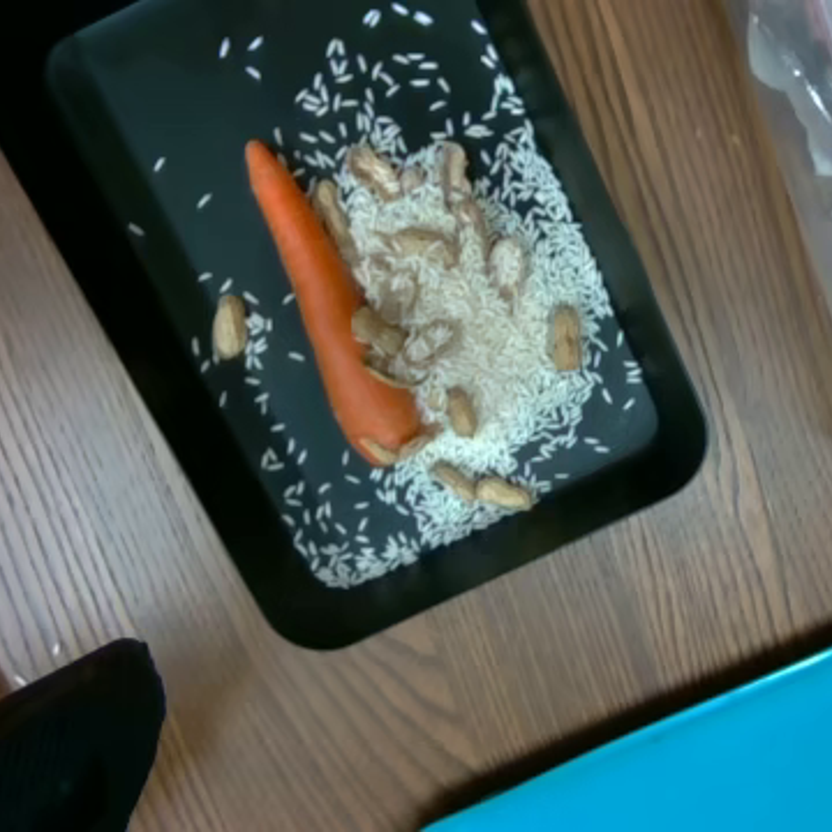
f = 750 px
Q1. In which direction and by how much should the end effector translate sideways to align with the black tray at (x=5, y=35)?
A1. Left 7.8 in

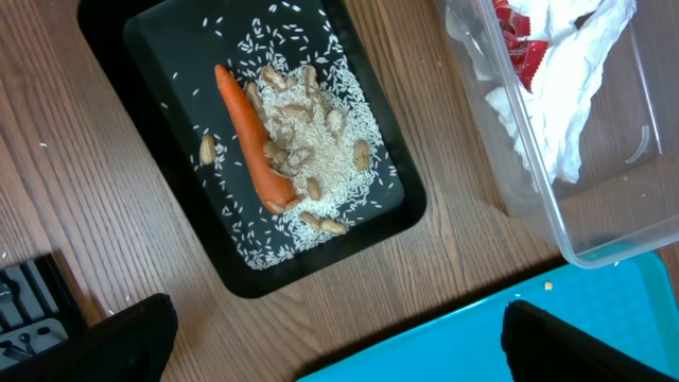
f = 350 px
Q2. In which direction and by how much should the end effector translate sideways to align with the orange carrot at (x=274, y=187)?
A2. Left 2.3 in

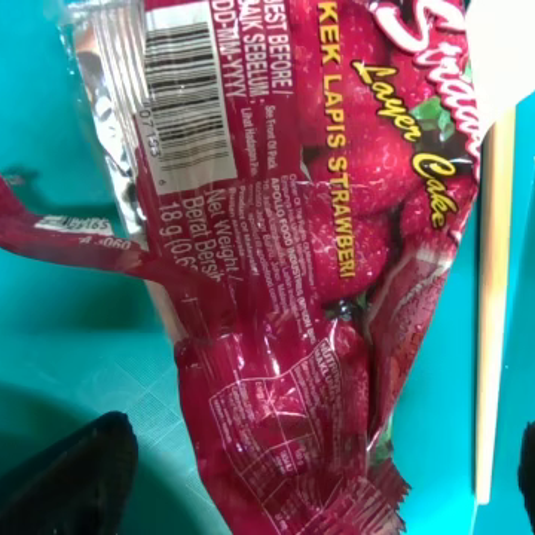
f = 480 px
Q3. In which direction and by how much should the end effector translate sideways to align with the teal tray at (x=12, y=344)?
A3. Left 3.0 in

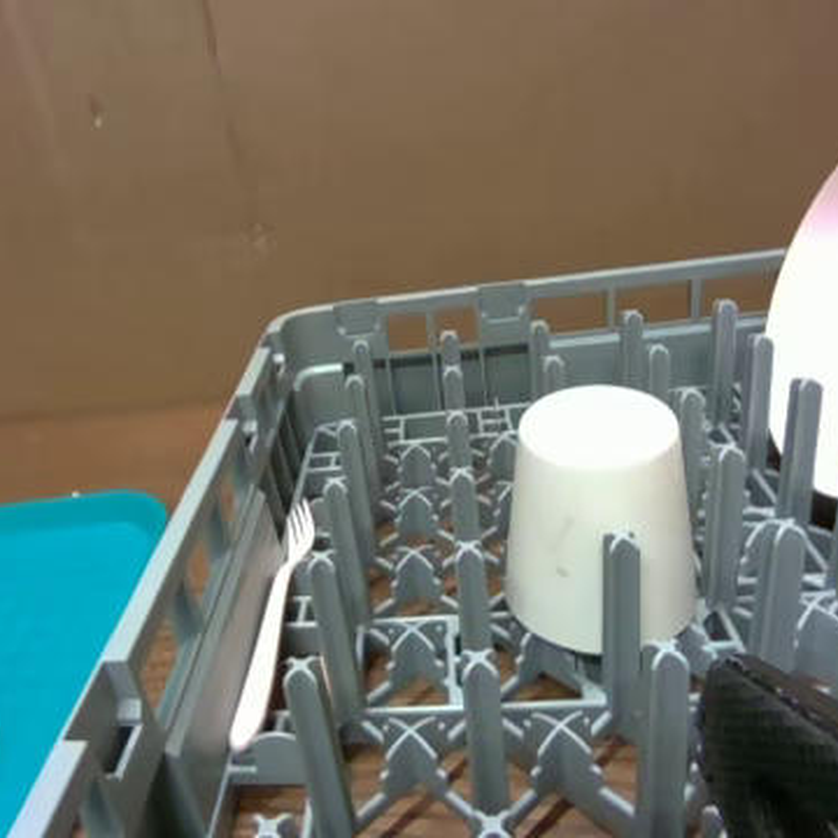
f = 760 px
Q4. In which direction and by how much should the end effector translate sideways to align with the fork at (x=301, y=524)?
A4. Left 1.0 in

